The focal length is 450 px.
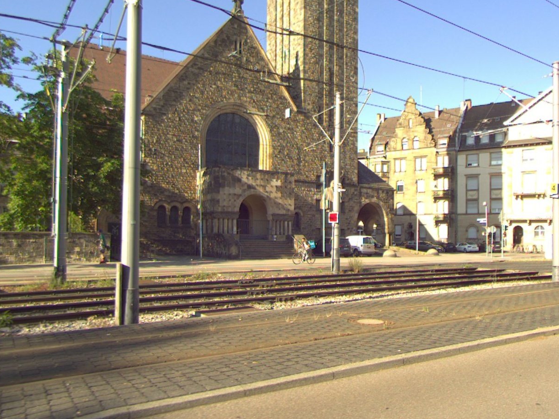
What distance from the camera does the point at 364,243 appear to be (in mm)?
40140

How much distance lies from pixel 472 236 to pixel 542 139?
1649cm

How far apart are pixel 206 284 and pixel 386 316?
718cm

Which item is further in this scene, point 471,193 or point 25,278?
point 471,193

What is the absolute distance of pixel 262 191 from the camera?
37126mm

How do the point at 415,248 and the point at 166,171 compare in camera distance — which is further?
the point at 415,248

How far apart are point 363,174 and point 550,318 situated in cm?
4233

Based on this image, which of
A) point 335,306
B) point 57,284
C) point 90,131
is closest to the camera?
point 335,306

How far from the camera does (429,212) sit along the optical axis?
74.1m

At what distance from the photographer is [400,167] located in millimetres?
77308

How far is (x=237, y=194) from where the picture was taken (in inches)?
1415

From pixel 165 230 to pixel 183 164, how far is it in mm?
5321

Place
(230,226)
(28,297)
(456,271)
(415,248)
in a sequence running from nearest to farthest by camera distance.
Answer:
(28,297) < (456,271) < (230,226) < (415,248)

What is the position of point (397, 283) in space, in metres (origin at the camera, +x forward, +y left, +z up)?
(15.53, -4.06, -2.44)

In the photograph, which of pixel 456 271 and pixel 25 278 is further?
pixel 456 271

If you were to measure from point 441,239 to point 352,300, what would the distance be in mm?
67476

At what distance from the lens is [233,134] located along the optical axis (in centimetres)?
4085

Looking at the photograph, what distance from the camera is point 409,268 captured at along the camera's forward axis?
22064 mm

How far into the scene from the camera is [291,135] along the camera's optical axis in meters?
43.3

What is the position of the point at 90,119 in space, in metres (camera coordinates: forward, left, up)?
(28.89, 11.79, 5.42)

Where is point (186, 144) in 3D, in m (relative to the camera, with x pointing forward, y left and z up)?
(37.64, 7.63, 5.14)

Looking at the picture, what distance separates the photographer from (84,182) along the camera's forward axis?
27.3m

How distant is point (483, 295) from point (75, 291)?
11069 mm
